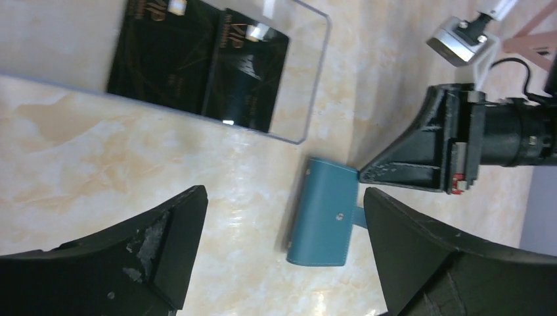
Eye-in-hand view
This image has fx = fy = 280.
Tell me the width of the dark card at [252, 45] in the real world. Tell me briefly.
Roughly 5.7cm.
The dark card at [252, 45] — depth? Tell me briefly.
Looks like 22.5cm.
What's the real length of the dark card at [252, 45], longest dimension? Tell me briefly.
It's about 8.3cm long.
